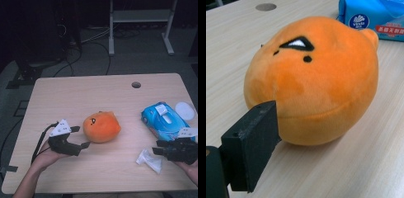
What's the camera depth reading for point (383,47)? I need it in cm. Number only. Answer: 31.5
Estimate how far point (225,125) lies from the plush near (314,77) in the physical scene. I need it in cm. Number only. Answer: 14.1
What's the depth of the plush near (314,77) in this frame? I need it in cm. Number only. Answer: 12.8
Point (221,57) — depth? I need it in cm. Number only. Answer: 31.1
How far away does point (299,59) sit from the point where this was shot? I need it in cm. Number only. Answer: 13.1
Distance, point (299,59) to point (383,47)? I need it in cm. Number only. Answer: 24.5
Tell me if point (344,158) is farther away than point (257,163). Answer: Yes
